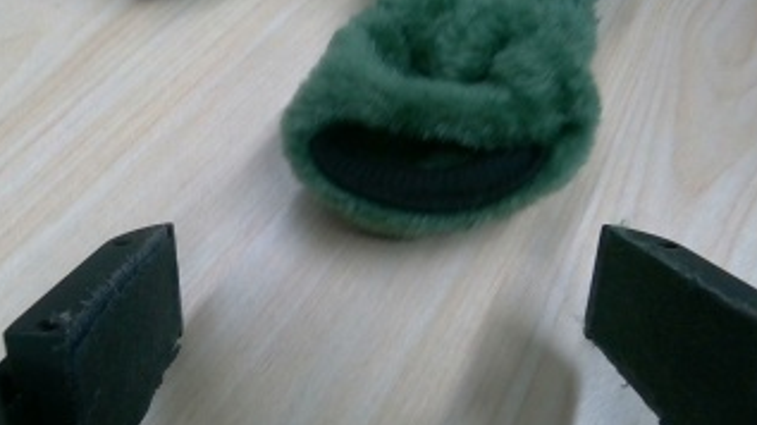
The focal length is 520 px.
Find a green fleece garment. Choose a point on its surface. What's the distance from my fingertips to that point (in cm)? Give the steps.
Where the fingertips would meet: pixel (383, 254), depth ≈ 11.4 cm
Green fleece garment: pixel (466, 65), depth ≈ 11.2 cm
Forward = object depth - fingertip depth = 11.2 - 11.4 = -0.2 cm
Right of the fingertips ≈ 1.8 cm
Down from the fingertips ≈ -4.1 cm
Straight-line distance = √(forward² + right² + down²) = √((-0.2)² + 1.8² + (-4.1)²) = 4.5 cm
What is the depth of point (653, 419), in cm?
10.3
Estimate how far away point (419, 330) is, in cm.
10.9
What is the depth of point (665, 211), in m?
0.125
